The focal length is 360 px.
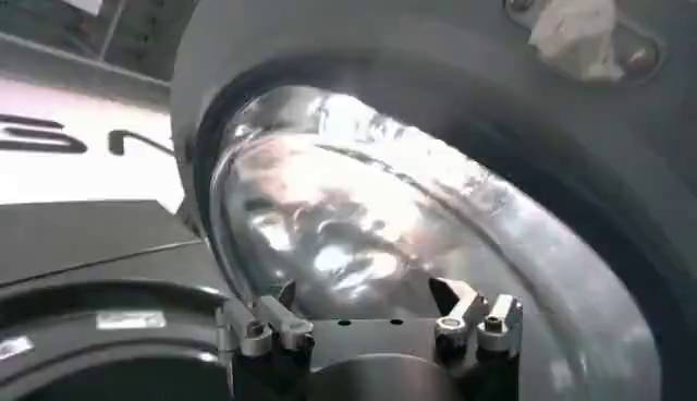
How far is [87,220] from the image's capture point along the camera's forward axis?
0.505 meters

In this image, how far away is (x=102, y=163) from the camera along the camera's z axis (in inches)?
83.87

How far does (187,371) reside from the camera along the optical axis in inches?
16.65

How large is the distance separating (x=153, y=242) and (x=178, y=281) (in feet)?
0.290

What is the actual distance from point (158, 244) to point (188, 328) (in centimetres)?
16.0

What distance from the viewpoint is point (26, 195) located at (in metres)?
1.570

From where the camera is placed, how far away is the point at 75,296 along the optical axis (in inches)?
15.89

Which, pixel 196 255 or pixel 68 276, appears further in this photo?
pixel 196 255

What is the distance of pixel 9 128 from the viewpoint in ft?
6.300

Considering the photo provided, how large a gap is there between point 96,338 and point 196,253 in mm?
208

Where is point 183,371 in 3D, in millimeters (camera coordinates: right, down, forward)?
(-195, 195, 420)

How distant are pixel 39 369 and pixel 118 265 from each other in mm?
148

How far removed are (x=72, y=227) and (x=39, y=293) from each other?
0.412ft

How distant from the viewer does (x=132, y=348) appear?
407 mm

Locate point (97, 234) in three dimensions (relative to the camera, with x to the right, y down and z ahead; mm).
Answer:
(-349, 41, 494)

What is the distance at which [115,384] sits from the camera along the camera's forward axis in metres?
0.371

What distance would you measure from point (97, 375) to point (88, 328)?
0.185 feet

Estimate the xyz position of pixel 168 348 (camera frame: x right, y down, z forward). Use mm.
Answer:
(-218, 171, 429)

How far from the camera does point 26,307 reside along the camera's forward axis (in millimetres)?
368
